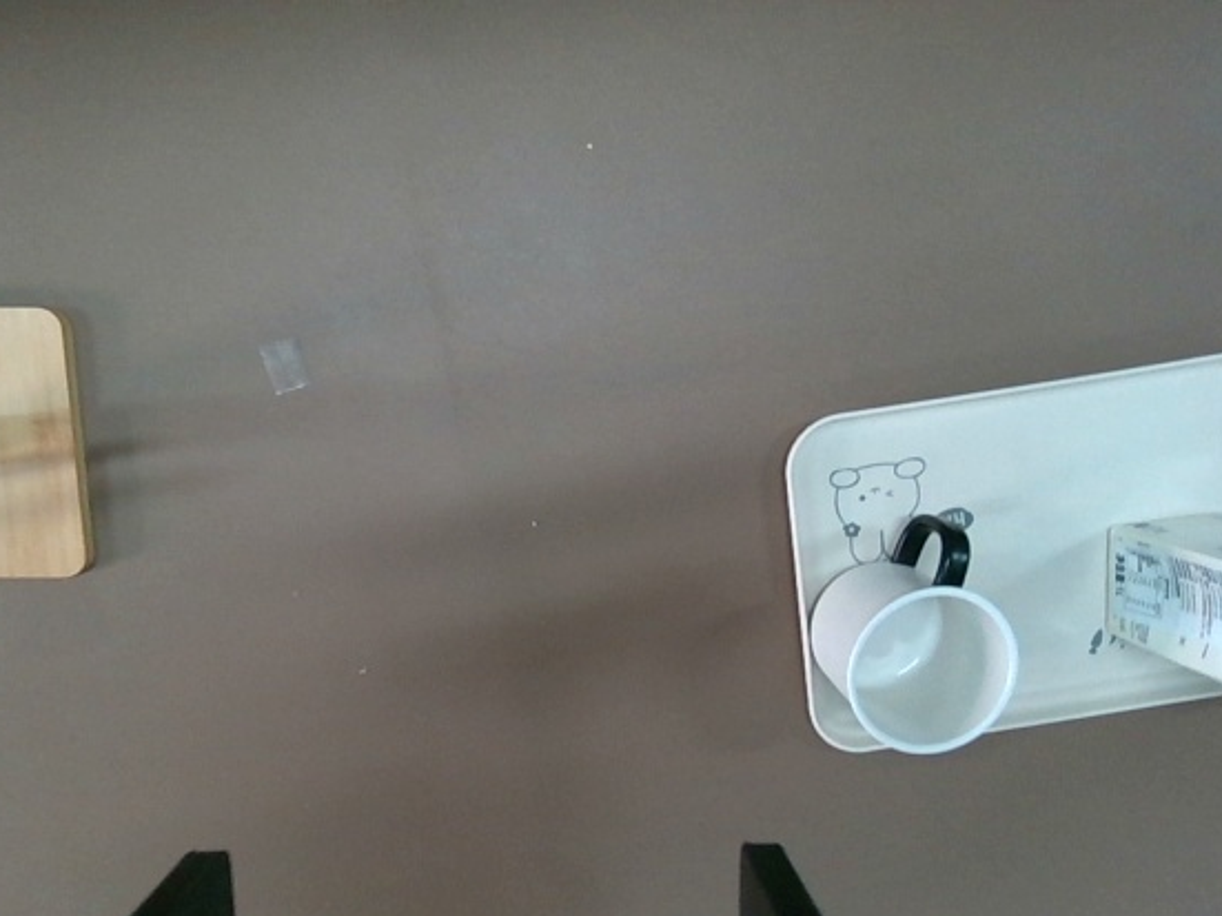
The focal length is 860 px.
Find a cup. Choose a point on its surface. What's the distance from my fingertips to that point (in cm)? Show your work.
Where the fingertips would meet: at (492, 866), depth ≈ 16.4 cm
Cup: at (921, 655), depth ≈ 55.1 cm
Ahead = object depth − fingertip depth = 55.1 − 16.4 = 38.7 cm
Right of the fingertips ≈ 25.2 cm
Down from the fingertips ≈ 1.1 cm
Straight-line distance = √(ahead² + right² + down²) = √(38.7² + 25.2² + 1.1²) = 46.2 cm
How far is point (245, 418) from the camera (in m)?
0.511
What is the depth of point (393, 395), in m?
0.511
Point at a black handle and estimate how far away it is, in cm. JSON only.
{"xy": [954, 560], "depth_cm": 46.3}
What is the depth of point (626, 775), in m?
0.563
